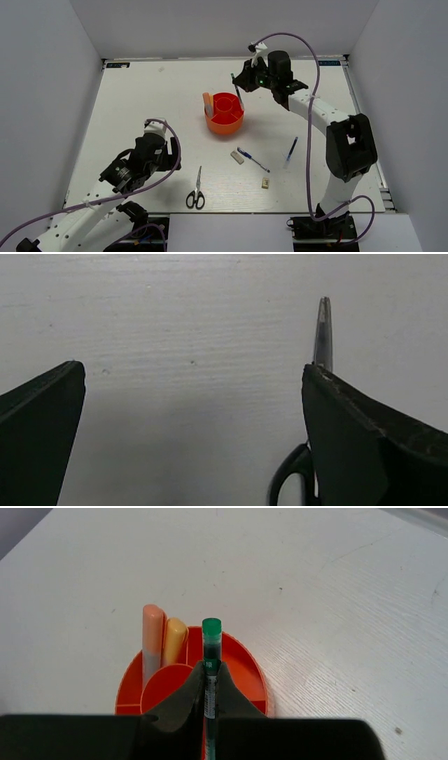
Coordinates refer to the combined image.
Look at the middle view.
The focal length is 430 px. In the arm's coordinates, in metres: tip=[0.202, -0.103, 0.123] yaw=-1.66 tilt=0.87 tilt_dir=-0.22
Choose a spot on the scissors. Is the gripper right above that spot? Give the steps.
Scissors: pixel (324, 332)
Spot straight below the gripper: (169, 347)
Error right in the image ≈ 0.100 m
Error up in the image ≈ 0.009 m
Image right, in the arm's axes = (cos(yaw), sin(yaw)) = (cos(-1.66), sin(-1.66)) = (-0.089, -0.996)
Image up, in the arm's axes = (-sin(yaw), cos(yaw)) = (0.996, -0.089)
Move = error right × image right + error up × image up = 0.100 × (-0.089, -0.996) + 0.009 × (0.996, -0.089) = (0.000, -0.100) m
Target = tip + move = (0.202, -0.103) + (0.000, -0.100) = (0.202, -0.203) m
Length of the move = √(0.000² + (-0.100)²) = 0.100 m
Lined up (within 0.02 m)? 0.100 ≥ 0.02, so no
